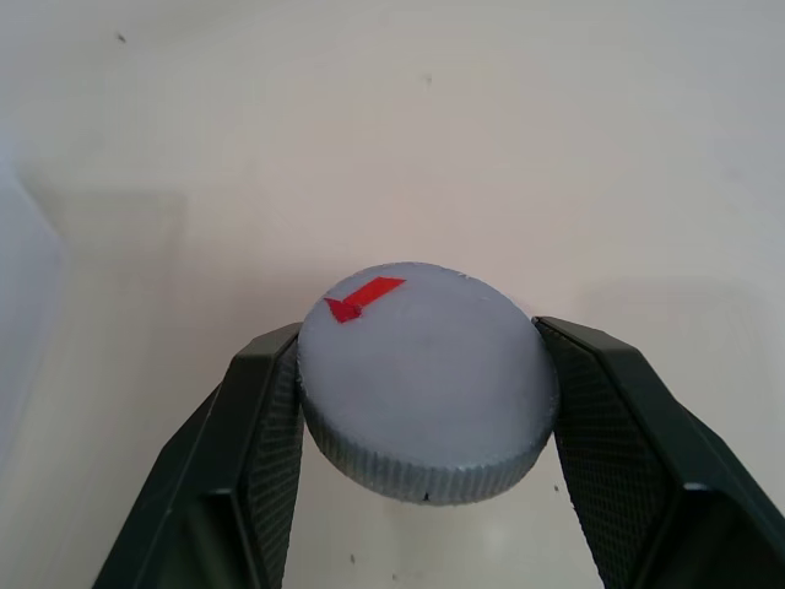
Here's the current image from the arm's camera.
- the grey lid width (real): 0.045 m.
